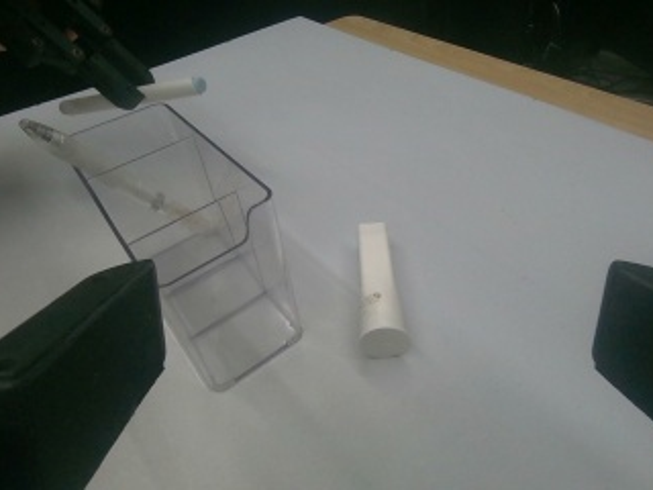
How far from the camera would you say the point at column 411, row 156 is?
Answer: approx. 37.6 cm
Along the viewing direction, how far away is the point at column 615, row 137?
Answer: approx. 37.1 cm
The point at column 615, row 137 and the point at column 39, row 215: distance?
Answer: approx. 48.2 cm
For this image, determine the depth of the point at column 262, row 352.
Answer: approx. 24.0 cm
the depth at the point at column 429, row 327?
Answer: approx. 25.2 cm
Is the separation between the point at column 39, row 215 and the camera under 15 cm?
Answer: no
